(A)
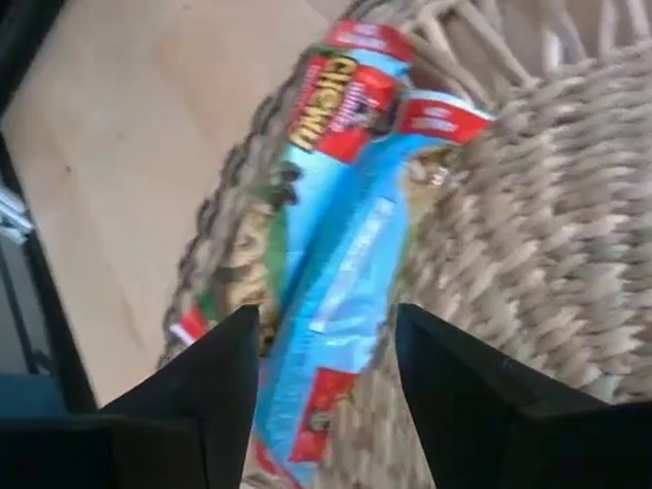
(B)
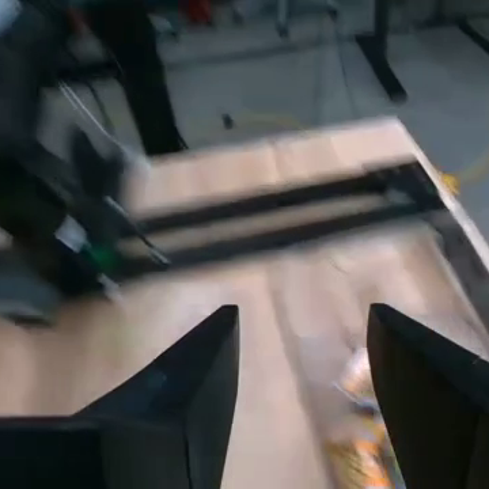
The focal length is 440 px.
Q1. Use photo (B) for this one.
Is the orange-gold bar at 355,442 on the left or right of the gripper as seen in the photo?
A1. Right.

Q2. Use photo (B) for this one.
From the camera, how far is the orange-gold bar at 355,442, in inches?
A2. Approximately 12.1 inches.

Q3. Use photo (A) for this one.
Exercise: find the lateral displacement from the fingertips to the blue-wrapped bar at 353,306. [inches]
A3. Right: 0.4 inches.

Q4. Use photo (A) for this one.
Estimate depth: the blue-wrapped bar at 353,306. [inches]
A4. Approximately 5.3 inches.

